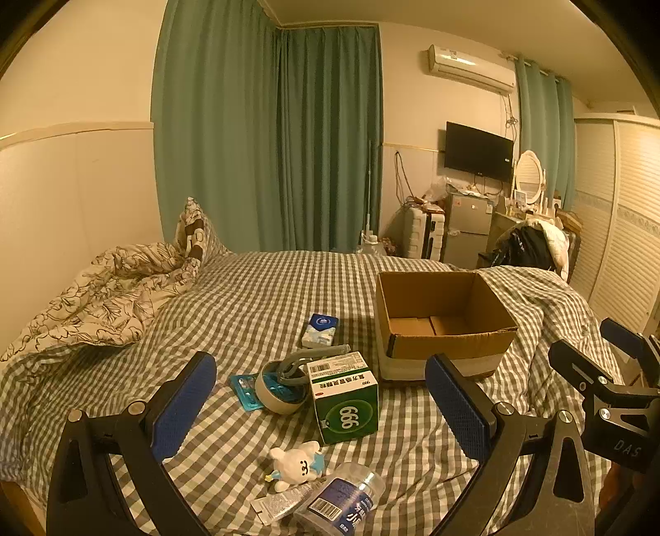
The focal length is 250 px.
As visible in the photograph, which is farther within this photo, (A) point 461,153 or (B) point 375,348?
(A) point 461,153

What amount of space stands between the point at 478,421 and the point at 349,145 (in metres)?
2.387

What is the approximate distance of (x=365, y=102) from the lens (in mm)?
1846

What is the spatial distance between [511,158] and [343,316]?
7.949 feet

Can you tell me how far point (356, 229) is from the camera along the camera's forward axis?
7.776ft

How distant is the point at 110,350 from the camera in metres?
0.394

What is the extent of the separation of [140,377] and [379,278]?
1.439 feet

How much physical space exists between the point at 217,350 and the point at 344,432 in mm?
268

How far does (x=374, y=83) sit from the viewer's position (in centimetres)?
172.9

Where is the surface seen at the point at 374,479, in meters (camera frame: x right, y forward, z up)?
(0.057, 0.206, -0.209)

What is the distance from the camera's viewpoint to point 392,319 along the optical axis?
513mm

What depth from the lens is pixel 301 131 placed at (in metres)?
2.028

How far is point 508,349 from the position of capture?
41.0cm

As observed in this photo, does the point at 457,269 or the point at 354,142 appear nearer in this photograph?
the point at 457,269

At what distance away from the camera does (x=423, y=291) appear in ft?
1.588

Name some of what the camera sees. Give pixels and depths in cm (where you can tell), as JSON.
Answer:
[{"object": "fridge", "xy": [468, 227], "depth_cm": 175.1}, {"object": "grey clip", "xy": [296, 380], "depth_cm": 36.7}, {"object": "wardrobe", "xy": [619, 219]}, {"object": "white plush toy", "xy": [295, 464], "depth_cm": 22.4}, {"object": "blue blister pack", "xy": [246, 390], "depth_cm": 34.4}, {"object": "green medicine box", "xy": [347, 400], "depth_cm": 27.2}]

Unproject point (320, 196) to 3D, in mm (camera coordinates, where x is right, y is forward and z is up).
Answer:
(0, 2262, 791)

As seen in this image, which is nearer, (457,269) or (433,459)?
(433,459)
